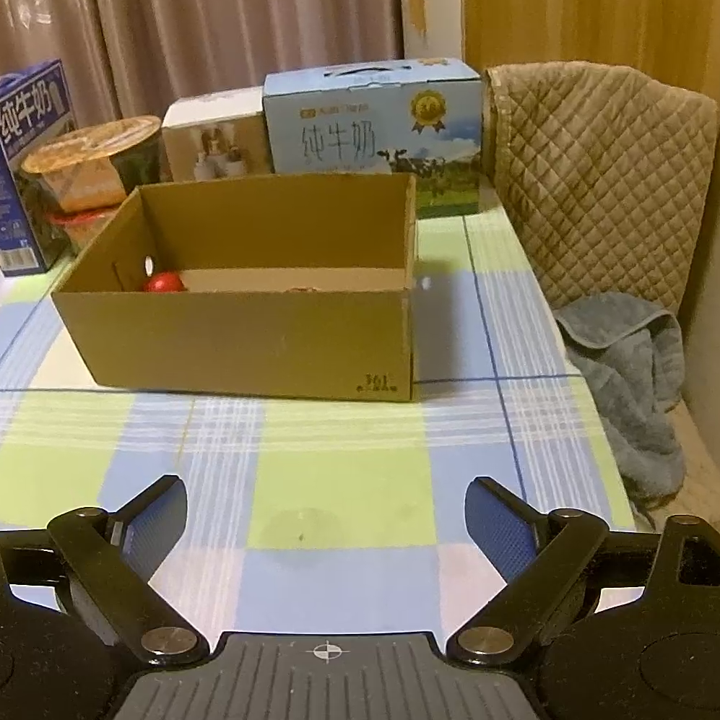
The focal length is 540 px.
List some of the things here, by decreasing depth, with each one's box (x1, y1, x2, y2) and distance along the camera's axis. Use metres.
- gray towel: [554, 292, 685, 501]; 0.803 m
- round plastic food container: [48, 207, 118, 255]; 0.684 m
- brown cardboard box: [53, 174, 415, 401]; 0.644 m
- brown cardboard box: [162, 87, 272, 181]; 0.632 m
- light blue milk carton: [263, 58, 482, 217]; 0.625 m
- round plastic food container: [22, 116, 160, 214]; 0.612 m
- red ball: [144, 272, 186, 292]; 0.611 m

